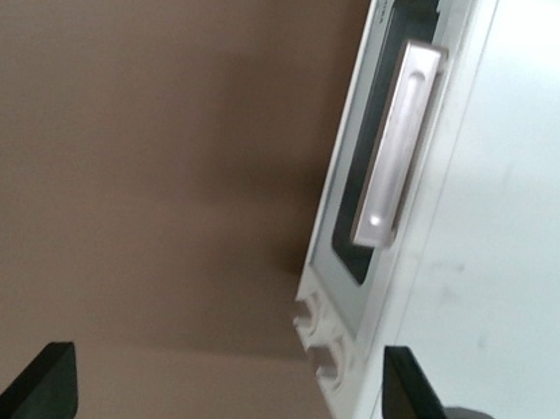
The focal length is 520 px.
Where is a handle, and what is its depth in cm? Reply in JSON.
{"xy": [402, 147], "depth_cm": 32.5}
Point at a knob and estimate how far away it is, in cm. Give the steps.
Pixel: (321, 353)
Edge pixels: (314, 345), (332, 381)
Size in pixels = √((332 - 314)² + (381 - 345)²) = 40 px
Actual size ≈ 3.3 cm
Depth = focal length · actual size / size in pixels = 520 · 3.3 / 40 = 42.9 cm
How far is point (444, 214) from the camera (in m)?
0.33
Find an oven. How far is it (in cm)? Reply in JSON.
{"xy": [549, 182], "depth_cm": 33.4}
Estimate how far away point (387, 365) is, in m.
0.13
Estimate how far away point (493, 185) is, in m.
0.33
